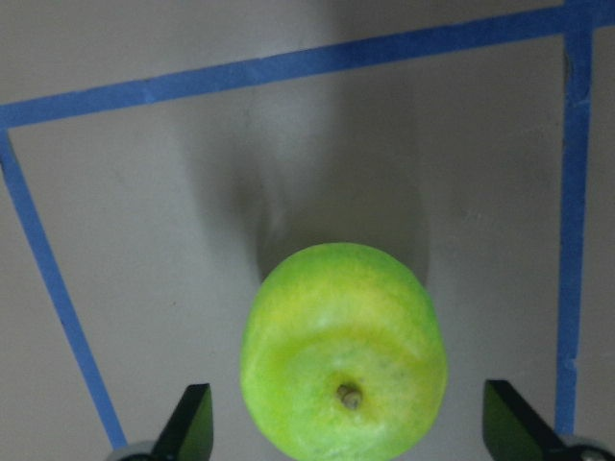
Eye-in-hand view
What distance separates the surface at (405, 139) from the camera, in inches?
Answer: 7.1 in.
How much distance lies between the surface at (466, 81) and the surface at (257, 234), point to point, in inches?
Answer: 4.2 in.
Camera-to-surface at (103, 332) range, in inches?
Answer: 8.6 in.
